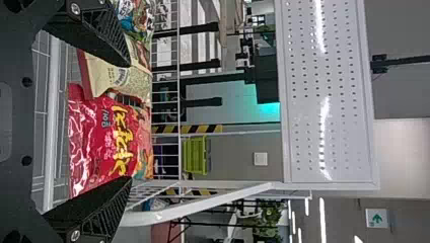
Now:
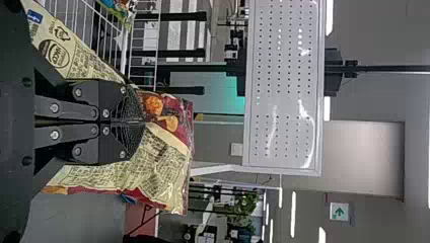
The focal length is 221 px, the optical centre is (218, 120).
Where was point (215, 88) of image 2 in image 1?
[232, 98]
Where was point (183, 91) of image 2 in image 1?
[199, 104]
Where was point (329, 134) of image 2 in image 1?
hidden
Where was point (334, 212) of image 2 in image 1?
[371, 219]
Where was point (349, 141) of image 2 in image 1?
[381, 141]
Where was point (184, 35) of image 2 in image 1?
[195, 48]
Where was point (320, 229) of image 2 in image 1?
[356, 237]
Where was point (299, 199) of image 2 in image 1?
[328, 206]
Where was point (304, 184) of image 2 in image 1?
[336, 191]
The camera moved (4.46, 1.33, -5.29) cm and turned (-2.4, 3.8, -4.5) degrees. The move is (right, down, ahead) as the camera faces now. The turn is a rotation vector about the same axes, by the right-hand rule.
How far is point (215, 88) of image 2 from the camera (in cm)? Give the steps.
Match in image 1: (232, 98)
Lens distortion: small
Without the rotation = (232, 98) rotated by (2.4, -3.8, 4.5) degrees = (219, 89)
Parallax in x = 219 − 215 = 4 px, too small to triangulate
Depth by eye ≈ 229.5 cm
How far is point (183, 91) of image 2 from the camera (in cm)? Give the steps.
Match in image 1: (199, 104)
Lens distortion: small
Without the rotation = (199, 104) rotated by (2.4, -3.8, 4.5) degrees = (186, 92)
Parallax in x = 186 − 183 = 3 px, too small to triangulate
Depth by eye ≈ 181.7 cm
